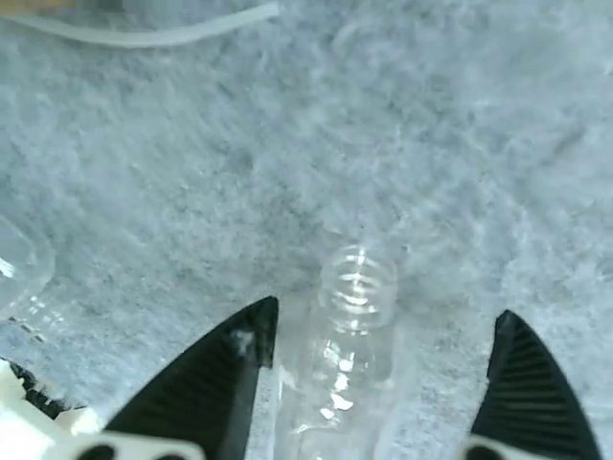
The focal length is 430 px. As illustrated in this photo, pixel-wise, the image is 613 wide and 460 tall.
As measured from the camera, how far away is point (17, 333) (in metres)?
0.20

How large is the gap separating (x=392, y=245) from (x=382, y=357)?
0.04 meters

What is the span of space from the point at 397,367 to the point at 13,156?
0.14 m

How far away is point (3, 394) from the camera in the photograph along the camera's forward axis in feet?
0.70

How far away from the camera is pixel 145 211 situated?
0.14 meters

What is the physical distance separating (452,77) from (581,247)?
0.06 m

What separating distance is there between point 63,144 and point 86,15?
4.2 cm

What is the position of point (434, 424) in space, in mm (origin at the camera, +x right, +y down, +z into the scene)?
(44, 73, 163)

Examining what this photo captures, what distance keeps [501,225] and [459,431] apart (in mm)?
91

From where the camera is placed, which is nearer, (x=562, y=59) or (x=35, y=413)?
(x=562, y=59)

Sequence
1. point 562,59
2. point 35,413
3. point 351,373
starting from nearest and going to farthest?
1. point 562,59
2. point 351,373
3. point 35,413

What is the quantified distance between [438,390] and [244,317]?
3.19 inches

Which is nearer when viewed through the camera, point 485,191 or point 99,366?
point 485,191

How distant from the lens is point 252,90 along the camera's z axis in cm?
11.0

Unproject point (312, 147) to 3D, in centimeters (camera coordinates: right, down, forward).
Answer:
(-0.1, -2.2, 11.4)

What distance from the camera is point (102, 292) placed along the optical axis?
0.17 metres

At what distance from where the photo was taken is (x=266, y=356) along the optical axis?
111mm

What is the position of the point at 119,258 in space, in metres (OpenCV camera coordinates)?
(-0.072, 0.010, 0.157)

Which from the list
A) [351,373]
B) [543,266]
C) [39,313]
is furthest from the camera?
[39,313]

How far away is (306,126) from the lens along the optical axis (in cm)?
11.1

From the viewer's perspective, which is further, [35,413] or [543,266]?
[35,413]

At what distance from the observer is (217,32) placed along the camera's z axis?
10.4 centimetres

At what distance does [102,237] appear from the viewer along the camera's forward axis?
0.15 metres
